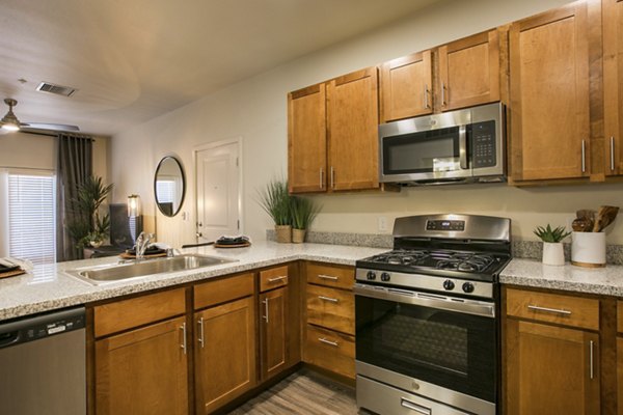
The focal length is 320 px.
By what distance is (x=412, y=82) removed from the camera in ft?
7.11

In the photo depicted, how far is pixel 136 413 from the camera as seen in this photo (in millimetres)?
1502

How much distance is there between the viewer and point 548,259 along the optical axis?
1.76 meters

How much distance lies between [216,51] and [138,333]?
2478 mm

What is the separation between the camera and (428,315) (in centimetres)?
173

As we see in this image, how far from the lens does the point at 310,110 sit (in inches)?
107

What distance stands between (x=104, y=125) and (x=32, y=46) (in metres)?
2.75

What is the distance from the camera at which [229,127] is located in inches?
150

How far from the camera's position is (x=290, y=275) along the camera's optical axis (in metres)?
2.34

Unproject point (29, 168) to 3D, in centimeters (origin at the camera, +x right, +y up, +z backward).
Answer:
(-467, 64, -536)

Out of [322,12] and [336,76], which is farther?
[336,76]

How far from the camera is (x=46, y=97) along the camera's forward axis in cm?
388

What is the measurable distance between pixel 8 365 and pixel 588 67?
2.80 m

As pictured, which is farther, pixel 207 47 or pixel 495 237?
pixel 207 47

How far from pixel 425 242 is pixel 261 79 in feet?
7.94

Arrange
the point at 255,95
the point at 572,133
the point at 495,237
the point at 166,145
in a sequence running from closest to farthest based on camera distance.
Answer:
the point at 572,133
the point at 495,237
the point at 255,95
the point at 166,145

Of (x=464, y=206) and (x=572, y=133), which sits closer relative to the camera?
(x=572, y=133)

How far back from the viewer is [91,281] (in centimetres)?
152

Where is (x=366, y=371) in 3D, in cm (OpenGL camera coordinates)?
(33, -100, -196)

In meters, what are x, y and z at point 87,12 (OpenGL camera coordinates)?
(-1.58, 1.37, -2.28)

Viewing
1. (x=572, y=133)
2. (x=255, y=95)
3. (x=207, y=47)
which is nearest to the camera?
(x=572, y=133)

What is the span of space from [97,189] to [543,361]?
6.39 metres

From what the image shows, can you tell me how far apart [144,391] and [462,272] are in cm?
165
